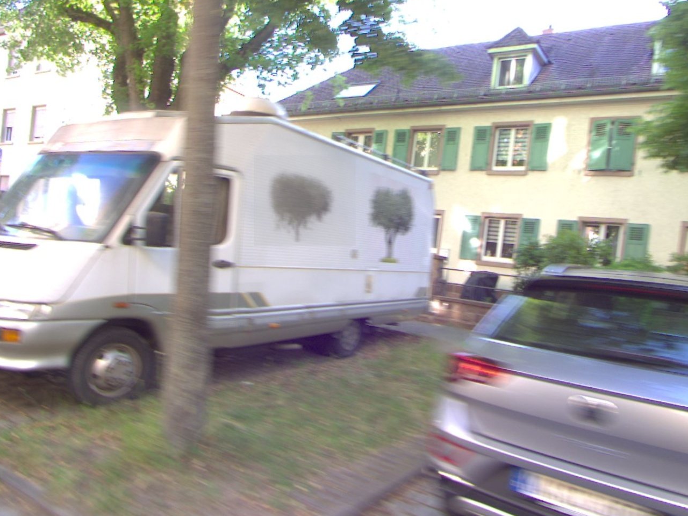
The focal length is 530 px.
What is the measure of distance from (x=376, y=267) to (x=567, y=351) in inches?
213

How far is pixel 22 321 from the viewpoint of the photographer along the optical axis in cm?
418

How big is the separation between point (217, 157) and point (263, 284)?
2550 mm

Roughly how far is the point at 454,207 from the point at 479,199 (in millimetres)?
866

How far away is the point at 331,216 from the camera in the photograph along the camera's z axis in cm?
688

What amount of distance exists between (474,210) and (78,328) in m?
13.9

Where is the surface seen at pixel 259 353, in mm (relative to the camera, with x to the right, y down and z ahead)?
(-996, 1107, 6388)

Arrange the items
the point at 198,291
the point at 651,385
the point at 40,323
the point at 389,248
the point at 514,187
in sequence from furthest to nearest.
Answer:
the point at 514,187 → the point at 389,248 → the point at 40,323 → the point at 198,291 → the point at 651,385

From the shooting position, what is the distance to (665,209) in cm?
1349

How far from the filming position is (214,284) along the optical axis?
11.0ft

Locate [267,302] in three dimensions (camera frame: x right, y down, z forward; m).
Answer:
(-0.83, 0.48, 5.89)

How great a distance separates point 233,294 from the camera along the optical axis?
17.6 feet

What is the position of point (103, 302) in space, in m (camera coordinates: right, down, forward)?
(-1.91, 0.34, 4.38)

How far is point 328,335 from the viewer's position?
293 inches

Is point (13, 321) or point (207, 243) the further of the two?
point (13, 321)

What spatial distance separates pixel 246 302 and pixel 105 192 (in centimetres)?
236

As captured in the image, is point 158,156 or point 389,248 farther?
point 389,248

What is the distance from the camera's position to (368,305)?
24.8 feet

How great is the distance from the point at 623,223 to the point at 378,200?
380 inches

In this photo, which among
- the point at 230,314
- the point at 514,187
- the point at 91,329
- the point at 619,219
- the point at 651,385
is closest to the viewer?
the point at 651,385

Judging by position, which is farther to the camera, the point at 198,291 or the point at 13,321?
the point at 13,321

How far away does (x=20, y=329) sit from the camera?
157 inches

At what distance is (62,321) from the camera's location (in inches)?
164
